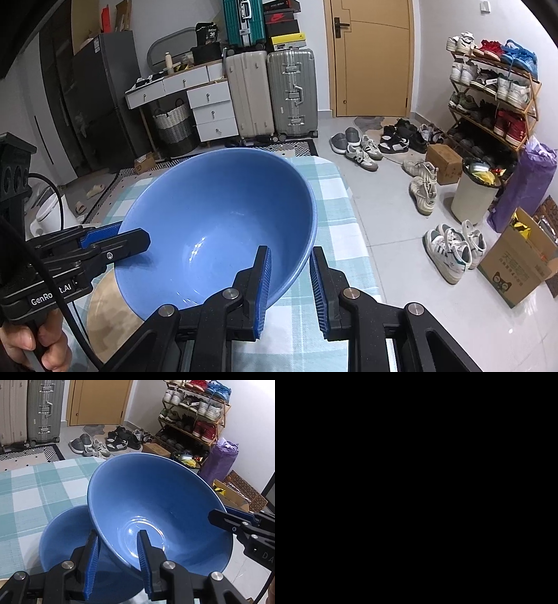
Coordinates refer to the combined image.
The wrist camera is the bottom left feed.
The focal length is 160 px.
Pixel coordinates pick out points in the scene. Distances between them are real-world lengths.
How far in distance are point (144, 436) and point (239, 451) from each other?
139.1cm

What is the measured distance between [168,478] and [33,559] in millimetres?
353

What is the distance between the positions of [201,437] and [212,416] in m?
0.284

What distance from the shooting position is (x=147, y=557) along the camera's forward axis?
0.315 ft

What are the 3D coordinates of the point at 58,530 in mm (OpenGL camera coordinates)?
(-156, -79, -288)

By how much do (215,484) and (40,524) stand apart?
1394 millimetres

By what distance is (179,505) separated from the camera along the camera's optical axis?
0.253 m

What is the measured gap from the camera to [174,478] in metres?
0.255

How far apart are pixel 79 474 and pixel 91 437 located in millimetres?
1903

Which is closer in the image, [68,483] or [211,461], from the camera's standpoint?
[68,483]

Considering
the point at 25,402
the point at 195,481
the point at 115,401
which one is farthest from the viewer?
the point at 115,401

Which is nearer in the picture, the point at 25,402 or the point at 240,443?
the point at 25,402

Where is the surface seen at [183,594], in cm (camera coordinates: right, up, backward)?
(2.4, -4.9, -6.4)

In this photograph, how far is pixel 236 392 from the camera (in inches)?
54.63

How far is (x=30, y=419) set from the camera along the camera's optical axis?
1.386 meters

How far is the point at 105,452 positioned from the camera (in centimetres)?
189.9

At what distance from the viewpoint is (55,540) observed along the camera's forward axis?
275 millimetres

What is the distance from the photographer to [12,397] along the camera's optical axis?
107.7cm

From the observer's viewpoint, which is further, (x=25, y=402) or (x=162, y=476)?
(x=25, y=402)

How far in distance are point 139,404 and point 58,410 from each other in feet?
5.579

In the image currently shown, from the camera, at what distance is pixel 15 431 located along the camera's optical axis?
1.353 m

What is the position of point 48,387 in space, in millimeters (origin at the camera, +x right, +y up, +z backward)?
(-925, 1149, -1274)

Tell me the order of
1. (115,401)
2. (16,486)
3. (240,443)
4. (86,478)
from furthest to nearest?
(115,401) > (240,443) > (86,478) > (16,486)
